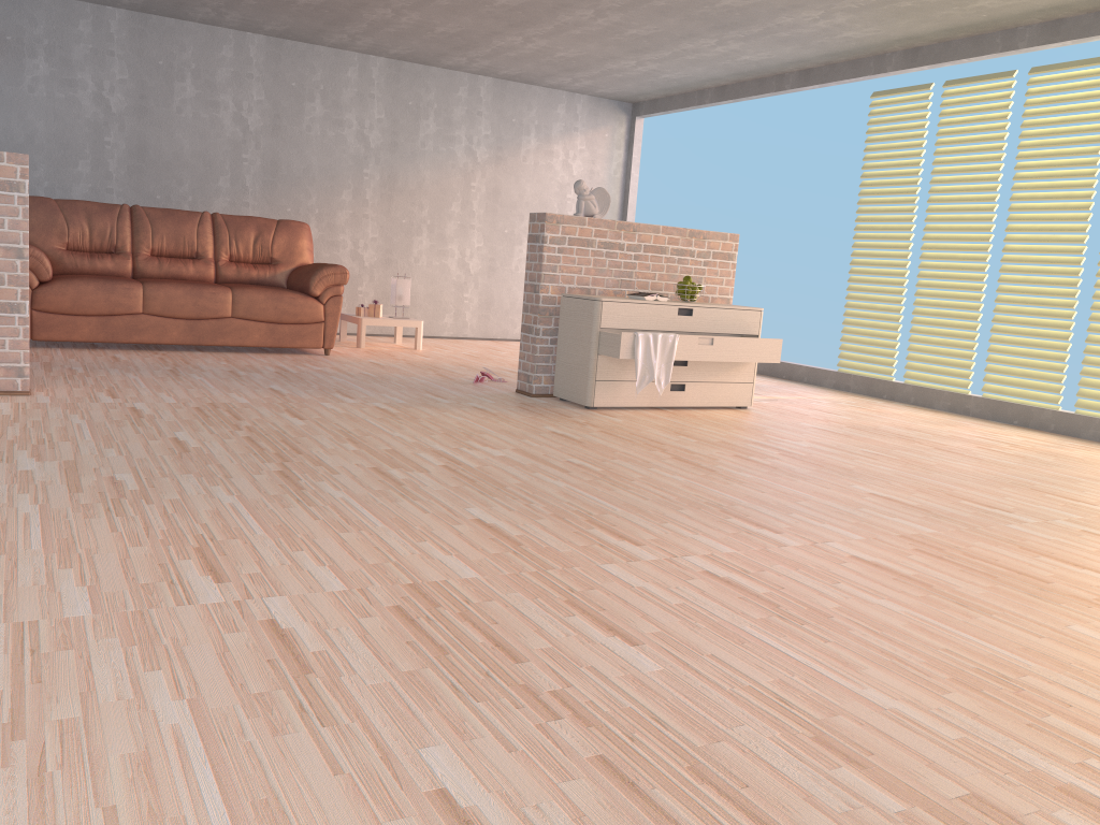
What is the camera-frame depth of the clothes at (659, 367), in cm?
511.7
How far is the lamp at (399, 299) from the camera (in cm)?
793.6
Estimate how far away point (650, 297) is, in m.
5.455
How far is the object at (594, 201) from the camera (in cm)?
561.0
